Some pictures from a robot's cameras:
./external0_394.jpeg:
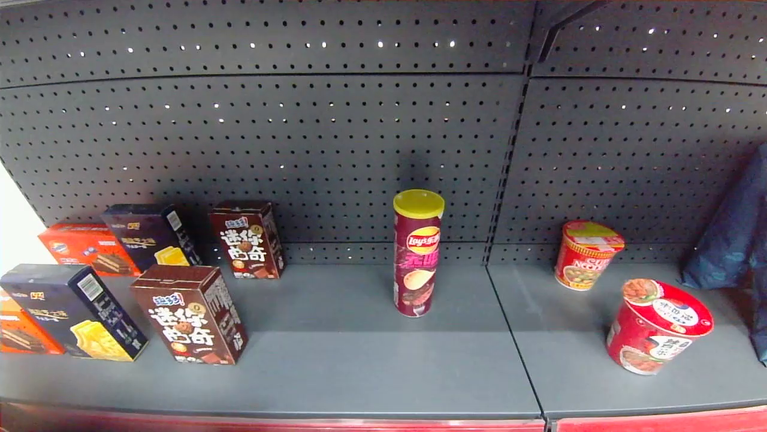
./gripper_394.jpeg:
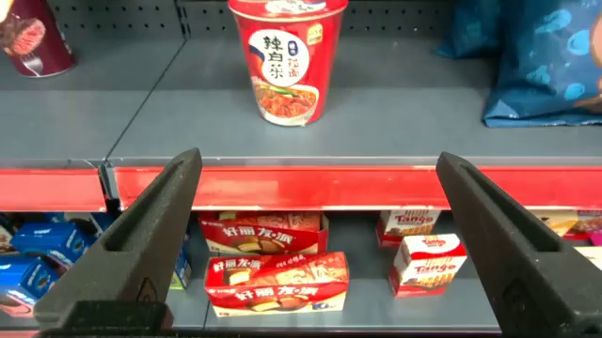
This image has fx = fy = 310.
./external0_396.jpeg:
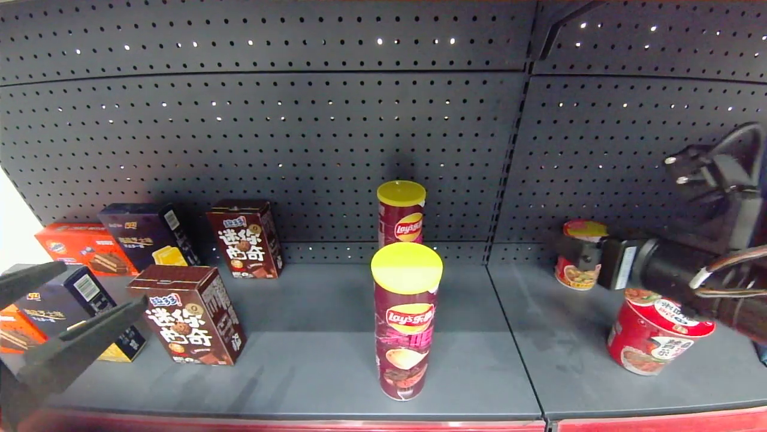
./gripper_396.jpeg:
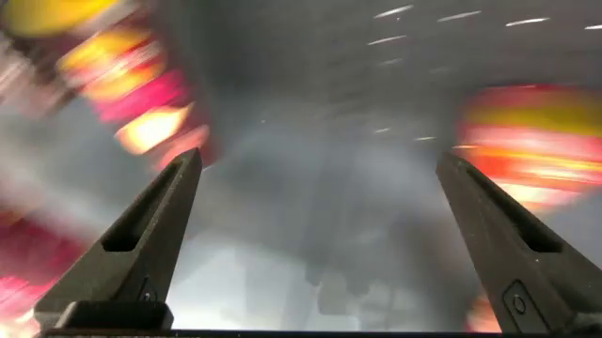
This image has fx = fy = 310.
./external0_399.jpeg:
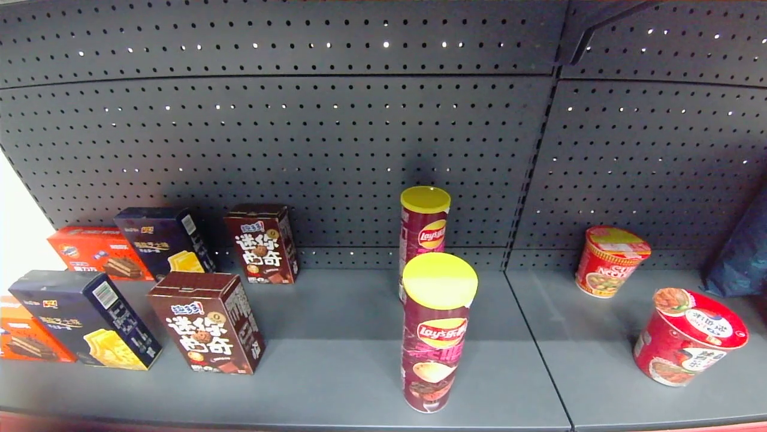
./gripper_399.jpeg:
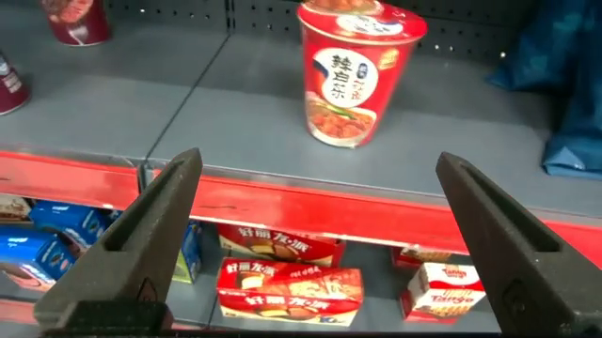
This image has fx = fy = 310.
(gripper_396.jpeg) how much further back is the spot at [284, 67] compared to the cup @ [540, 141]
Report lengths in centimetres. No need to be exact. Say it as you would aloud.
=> seven centimetres
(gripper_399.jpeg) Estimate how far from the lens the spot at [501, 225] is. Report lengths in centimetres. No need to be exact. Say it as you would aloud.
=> nine centimetres
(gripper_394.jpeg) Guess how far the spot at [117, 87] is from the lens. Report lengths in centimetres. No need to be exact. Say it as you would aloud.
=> thirty-seven centimetres
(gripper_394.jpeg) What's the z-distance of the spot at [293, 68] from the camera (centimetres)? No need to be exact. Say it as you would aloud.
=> twenty-six centimetres
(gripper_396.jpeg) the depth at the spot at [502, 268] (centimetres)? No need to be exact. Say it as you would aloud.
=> eight centimetres
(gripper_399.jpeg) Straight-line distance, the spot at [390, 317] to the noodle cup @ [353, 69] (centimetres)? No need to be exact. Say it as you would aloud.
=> fifty-three centimetres
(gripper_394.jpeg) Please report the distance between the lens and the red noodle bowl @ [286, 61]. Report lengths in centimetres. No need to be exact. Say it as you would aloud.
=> twenty-six centimetres
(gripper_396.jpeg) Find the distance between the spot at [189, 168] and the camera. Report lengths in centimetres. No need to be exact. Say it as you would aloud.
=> eleven centimetres
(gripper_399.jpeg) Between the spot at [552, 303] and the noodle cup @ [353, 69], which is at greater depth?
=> the noodle cup @ [353, 69]
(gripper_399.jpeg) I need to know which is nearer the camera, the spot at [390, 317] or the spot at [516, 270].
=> the spot at [516, 270]
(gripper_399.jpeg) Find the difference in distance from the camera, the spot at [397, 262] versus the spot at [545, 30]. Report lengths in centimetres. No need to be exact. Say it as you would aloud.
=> twenty-nine centimetres
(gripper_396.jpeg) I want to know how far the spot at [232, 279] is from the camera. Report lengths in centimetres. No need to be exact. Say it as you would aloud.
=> thirty-two centimetres
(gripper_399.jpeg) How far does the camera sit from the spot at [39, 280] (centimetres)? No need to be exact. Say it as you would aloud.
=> fifty-three centimetres
